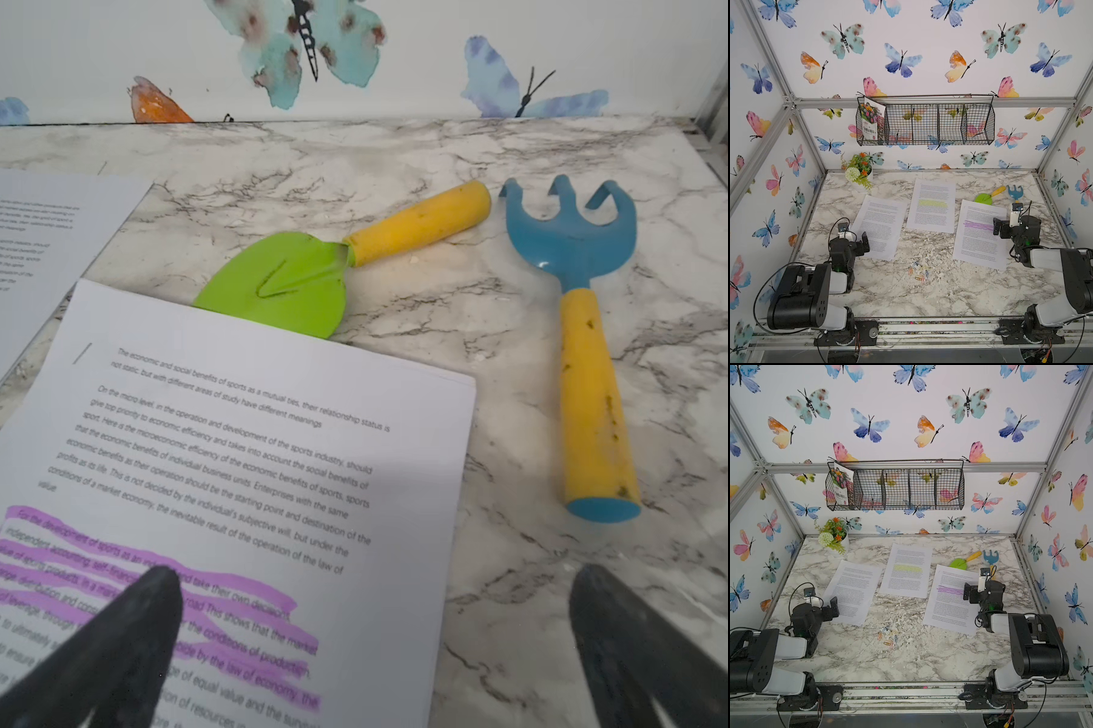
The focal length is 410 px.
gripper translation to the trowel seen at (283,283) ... 44 millimeters to the left, 26 millimeters up, 145 millimeters forward
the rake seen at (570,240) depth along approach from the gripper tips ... 168 millimeters
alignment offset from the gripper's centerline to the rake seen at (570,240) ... 112 millimeters to the right, 43 millimeters up
